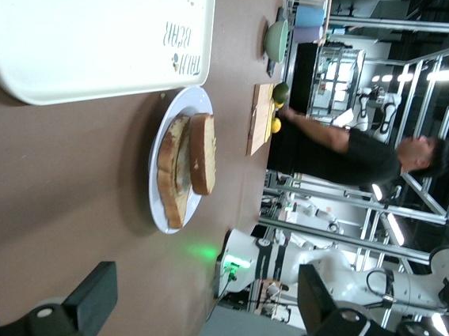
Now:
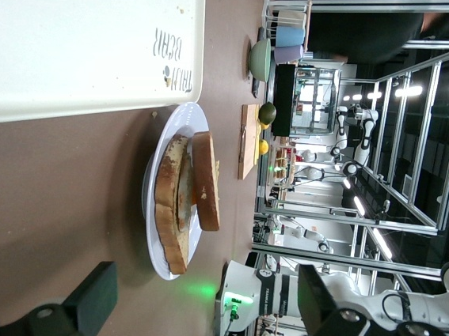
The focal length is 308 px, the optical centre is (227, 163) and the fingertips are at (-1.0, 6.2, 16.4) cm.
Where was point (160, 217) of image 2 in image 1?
[161, 180]
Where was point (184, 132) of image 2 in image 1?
[187, 112]
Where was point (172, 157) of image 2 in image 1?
[173, 133]
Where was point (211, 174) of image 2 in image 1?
[203, 149]
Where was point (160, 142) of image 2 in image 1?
[164, 120]
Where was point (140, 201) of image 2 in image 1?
[147, 167]
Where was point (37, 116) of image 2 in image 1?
[70, 100]
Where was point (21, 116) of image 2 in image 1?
[59, 100]
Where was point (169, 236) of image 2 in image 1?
[168, 197]
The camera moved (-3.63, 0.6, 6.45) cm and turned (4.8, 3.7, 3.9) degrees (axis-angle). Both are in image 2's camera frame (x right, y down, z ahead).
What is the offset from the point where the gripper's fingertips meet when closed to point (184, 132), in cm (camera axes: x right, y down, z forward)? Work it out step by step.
In image 1: (187, 112)
Lens distortion: small
Without the rotation = (187, 112) rotated by (-4.8, -3.7, -3.9) degrees = (165, 141)
Parallax in x = 165 - 184 = -19 px
Pixels from centre = 165 - 227 = -62 px
Depth = (focal length * move right - pixels from centre * move ahead) / parallax = (308 * (-3.63) - (-62) * 6.45) / (-19) = (-1118.04 - (-399.9)) / (-19) = -718.14 / (-19) = 37.8 cm
Right of the camera = (x - centre x) * depth / focal length = (184 - 227) * 37.8 / 308 = -5.3 cm
Down from the camera = (y - centre y) * depth / focal length = (132 - 163) * 37.8 / 308 = -3.8 cm
Offset = (right, down, depth) - fingertips = (-5.3, -3.8, 37.8) - (-1.0, 6.2, 16.4) = (-4.3, -10.0, 21.4) cm
Between the fingers? no
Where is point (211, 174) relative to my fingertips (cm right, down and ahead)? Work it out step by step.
In image 1: (203, 149)
Lens distortion: small
Without the rotation = (203, 149) rotated by (-4.8, -3.7, -3.9) degrees = (183, 177)
Parallax in x = 183 - 211 = -28 px
Pixels from centre = 183 - 227 = -44 px
Depth = (focal length * move right - pixels from centre * move ahead) / parallax = (308 * (-3.63) - (-44) * 6.45) / (-28) = (-1118.04 - (-283.8)) / (-28) = -834.24 / (-28) = 29.8 cm
Right of the camera = (x - centre x) * depth / focal length = (211 - 227) * 29.8 / 308 = -1.5 cm
Down from the camera = (y - centre y) * depth / focal length = (174 - 163) * 29.8 / 308 = 1.1 cm
Offset = (right, down, depth) - fingertips = (-1.5, 1.1, 29.8) - (-1.0, 6.2, 16.4) = (-0.5, -5.1, 13.4) cm
Between the fingers? no
